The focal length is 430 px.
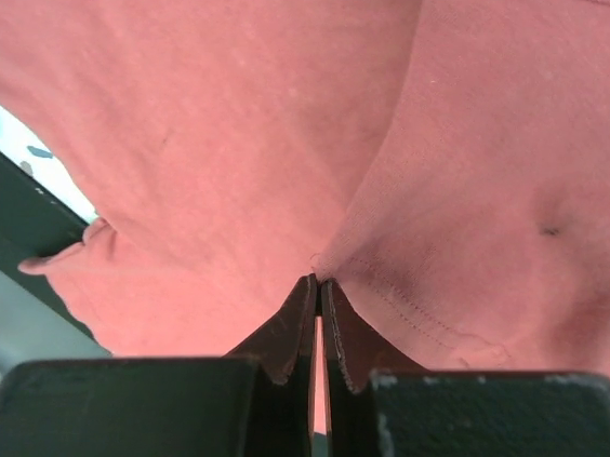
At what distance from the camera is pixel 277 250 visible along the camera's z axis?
20.2 cm

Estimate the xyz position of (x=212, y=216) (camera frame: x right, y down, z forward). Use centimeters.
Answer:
(-4.4, -0.6, 20.5)

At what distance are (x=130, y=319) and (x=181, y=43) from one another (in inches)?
7.51

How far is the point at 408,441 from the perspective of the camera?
29 mm

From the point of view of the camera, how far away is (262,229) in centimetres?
19.8

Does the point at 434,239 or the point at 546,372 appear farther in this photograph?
the point at 434,239

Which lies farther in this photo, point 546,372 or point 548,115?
point 548,115

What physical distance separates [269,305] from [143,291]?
85mm

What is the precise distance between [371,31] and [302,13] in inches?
0.92

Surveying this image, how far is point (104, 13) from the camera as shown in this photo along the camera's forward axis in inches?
6.46

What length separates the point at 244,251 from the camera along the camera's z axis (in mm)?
211

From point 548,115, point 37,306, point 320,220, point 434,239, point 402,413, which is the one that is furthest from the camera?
point 37,306

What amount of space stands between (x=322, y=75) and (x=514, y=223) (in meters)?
0.085

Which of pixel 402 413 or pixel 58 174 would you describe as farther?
pixel 58 174

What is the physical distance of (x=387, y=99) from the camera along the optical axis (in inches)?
5.56

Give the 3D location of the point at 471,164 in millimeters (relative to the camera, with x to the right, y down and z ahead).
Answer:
(54, -21, 137)

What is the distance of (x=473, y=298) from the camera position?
0.168m

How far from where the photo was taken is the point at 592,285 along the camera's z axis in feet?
0.487

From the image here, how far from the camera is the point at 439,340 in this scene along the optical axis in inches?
7.13

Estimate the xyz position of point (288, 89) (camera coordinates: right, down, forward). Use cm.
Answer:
(-0.6, -5.0, 15.3)

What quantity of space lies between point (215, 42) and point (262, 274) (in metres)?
0.110

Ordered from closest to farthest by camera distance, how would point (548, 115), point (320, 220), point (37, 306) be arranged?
point (548, 115) → point (320, 220) → point (37, 306)

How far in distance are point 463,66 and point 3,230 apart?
28.8 centimetres
